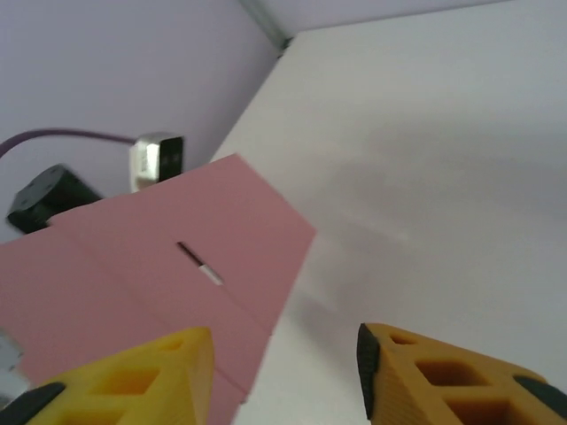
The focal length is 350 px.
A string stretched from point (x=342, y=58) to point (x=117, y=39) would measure 0.427 meters.
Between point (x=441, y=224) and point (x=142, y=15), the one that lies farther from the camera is point (x=142, y=15).
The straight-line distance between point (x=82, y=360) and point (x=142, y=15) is 0.713 meters.
